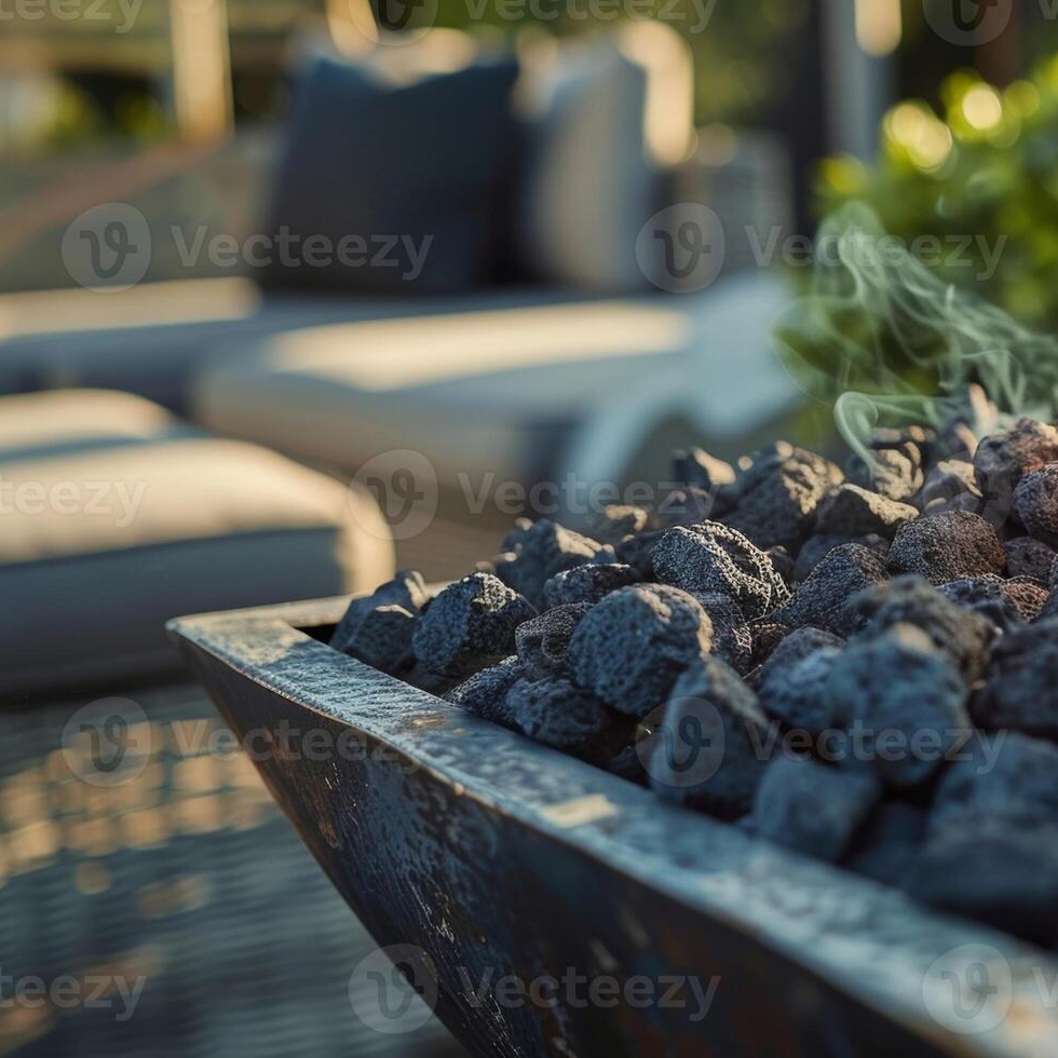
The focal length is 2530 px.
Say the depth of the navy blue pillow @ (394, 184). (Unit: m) 3.47 meters.
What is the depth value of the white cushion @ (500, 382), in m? 2.69 meters.
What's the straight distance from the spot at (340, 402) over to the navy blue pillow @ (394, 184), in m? 0.78 meters.
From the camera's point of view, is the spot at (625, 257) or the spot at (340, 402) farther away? The spot at (625, 257).
